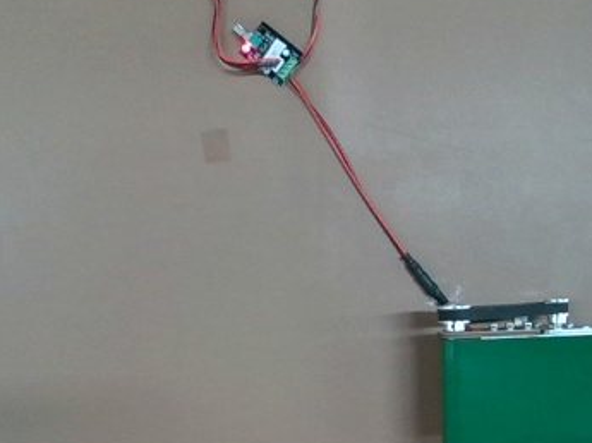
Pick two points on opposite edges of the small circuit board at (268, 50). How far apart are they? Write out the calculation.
Actual span ≈ 6.7 cm
Edges: (237, 24), (293, 71)
Span in pixels = sqrt((293 - 237)^2 + (71 - 24)^2) = 73 px
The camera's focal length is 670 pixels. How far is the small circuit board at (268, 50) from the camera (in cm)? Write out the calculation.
Distance from the camera = focal length * actual span / span in pixels = 670 * 6.7 / 73 = 61.5 cm
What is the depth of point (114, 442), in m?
0.630
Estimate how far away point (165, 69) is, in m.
0.603
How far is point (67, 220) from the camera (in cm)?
61.5
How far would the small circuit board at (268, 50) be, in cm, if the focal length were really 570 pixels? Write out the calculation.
Distance from the camera = focal length * actual span / span in pixels = 570 * 6.7 / 73 = 52.3 cm
